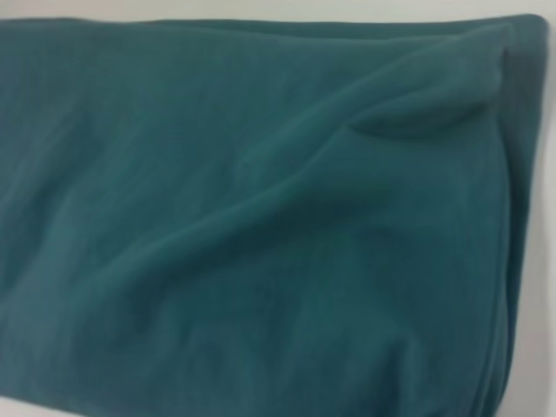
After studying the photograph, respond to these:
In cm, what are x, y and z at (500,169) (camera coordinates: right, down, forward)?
(9.4, -1.7, 23.1)

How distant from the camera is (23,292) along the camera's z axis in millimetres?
272

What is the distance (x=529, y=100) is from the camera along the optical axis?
24.0 centimetres

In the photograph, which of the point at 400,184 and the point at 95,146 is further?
the point at 95,146

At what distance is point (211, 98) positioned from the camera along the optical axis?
292 mm

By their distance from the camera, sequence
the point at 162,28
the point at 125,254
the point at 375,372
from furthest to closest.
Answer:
the point at 162,28 > the point at 125,254 > the point at 375,372

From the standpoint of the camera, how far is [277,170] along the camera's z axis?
257 millimetres

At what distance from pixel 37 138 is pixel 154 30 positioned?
0.312 feet

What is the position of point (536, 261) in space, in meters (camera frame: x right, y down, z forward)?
(0.100, 0.021, 0.210)

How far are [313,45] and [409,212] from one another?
111mm

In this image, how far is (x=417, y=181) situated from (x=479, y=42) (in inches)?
3.01

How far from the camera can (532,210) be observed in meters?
0.219

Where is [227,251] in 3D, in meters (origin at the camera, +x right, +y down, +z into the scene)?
(-0.027, 0.020, 0.247)

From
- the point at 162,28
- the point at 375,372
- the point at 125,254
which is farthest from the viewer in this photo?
the point at 162,28

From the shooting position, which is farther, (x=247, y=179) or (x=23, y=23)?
(x=23, y=23)

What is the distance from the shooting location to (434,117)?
245 millimetres

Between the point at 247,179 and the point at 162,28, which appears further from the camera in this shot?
the point at 162,28

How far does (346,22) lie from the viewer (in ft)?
0.940

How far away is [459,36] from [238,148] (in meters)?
0.123

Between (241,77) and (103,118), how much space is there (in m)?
0.086

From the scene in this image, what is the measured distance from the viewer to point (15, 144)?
12.46 inches

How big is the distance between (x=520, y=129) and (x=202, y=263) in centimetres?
15.6

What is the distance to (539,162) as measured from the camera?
22.7 cm
